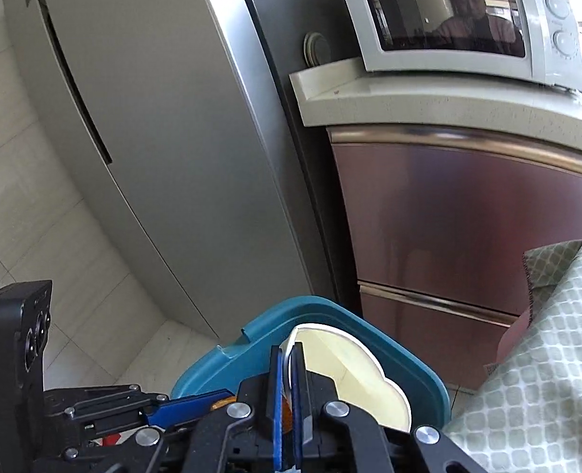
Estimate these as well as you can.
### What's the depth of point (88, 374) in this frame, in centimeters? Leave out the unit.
98.3

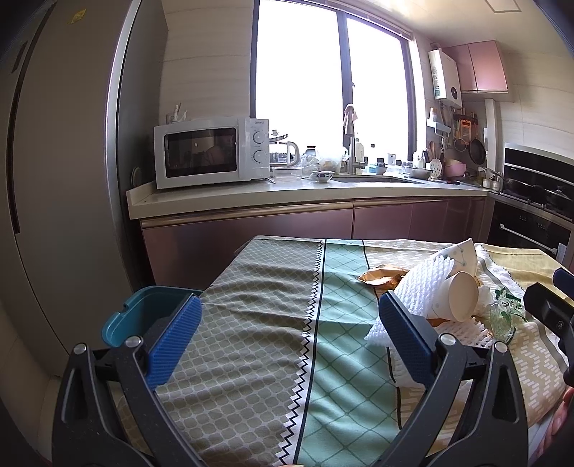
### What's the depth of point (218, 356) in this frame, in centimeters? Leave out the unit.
19.8

